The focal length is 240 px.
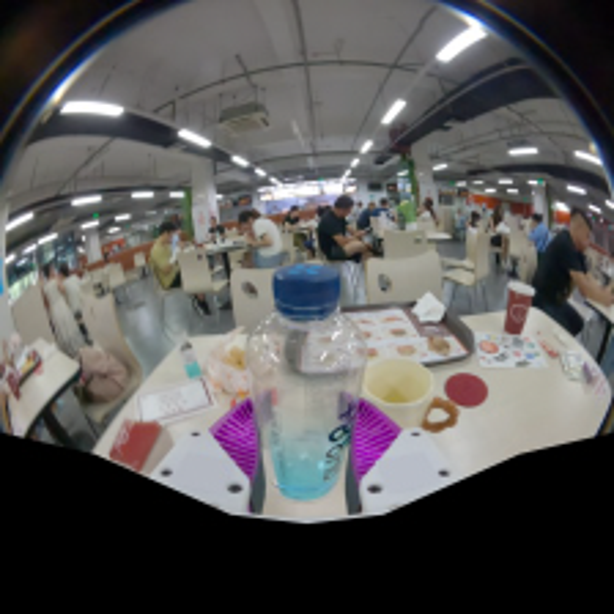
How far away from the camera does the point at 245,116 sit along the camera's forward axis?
2890 millimetres

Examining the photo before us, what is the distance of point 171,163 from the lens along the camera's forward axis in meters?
5.00

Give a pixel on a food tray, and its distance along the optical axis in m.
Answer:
(385, 333), 0.545 m

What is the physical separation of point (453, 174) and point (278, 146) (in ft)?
18.90

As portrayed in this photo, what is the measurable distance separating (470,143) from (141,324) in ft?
28.47

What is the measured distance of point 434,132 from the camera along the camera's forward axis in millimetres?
4292

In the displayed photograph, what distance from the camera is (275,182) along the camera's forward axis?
281.08 inches

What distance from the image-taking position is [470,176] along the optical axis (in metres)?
5.86

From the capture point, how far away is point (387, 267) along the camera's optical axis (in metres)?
0.77

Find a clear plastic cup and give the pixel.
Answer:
(308, 404)

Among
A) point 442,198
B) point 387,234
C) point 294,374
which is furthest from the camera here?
point 442,198

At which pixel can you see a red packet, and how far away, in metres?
(138, 439), 0.252 metres

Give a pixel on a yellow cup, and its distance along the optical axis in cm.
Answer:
[401, 387], 29.8 cm

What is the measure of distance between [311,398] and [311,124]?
19.940ft

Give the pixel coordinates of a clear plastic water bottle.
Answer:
(305, 385)

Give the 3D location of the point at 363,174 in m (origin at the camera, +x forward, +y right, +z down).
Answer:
(7.179, 1.873, -4.511)

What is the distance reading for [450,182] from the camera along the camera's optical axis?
6146mm

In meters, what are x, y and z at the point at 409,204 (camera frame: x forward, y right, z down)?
(2.280, 1.104, -1.107)

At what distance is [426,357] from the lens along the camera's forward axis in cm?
43.7

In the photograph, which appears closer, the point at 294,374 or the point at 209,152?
the point at 294,374

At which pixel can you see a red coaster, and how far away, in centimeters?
(467, 390), 33.4 centimeters

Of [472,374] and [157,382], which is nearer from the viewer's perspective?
[472,374]

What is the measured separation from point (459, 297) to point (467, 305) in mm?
272
